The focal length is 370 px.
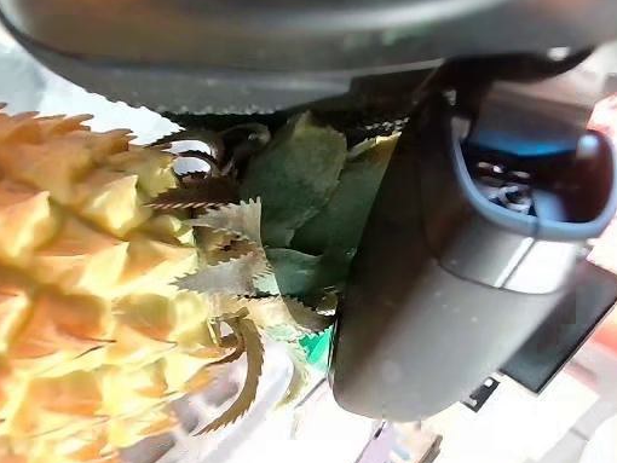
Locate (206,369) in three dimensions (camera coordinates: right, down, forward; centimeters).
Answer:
(-2.9, 3.9, 10.4)

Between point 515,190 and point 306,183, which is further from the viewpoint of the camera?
point 306,183

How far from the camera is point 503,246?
49 mm

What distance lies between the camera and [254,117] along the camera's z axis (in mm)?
88

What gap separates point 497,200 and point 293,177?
0.043m

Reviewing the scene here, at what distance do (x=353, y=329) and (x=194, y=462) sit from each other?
586 mm

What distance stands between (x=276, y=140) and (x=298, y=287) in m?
0.034

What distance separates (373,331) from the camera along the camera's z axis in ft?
0.234

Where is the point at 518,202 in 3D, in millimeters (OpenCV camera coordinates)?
(29, -4, 50)

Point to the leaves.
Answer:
[294, 191]

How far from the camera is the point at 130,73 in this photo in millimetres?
59

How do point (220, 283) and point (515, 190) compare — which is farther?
point (220, 283)

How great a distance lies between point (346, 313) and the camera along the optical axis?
79mm

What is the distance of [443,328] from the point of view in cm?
6.2

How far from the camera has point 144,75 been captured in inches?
2.31

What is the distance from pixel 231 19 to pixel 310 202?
4.1 cm

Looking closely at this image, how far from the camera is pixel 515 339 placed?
0.203 feet
